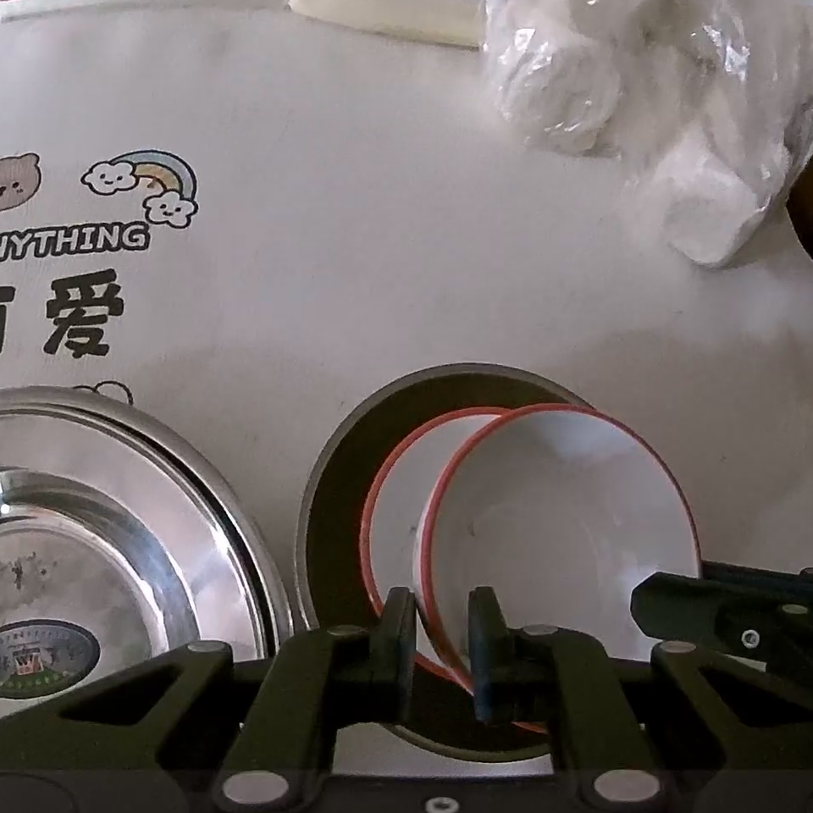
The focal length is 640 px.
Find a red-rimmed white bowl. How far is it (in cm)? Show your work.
Position in the image: (404, 482)
Opposite edges: (368, 594), (457, 410)
Apparent span = √((457 − 368)² + (594 − 410)²) = 204 px
True span ≈ 5.8 cm
Depth = focal length × true span / apparent span = 640 × 5.8 / 204 = 18.2 cm
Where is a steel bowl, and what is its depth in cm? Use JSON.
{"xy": [37, 543], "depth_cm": 18.4}
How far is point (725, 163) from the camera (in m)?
0.274
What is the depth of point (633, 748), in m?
0.068
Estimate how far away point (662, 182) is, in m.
0.303
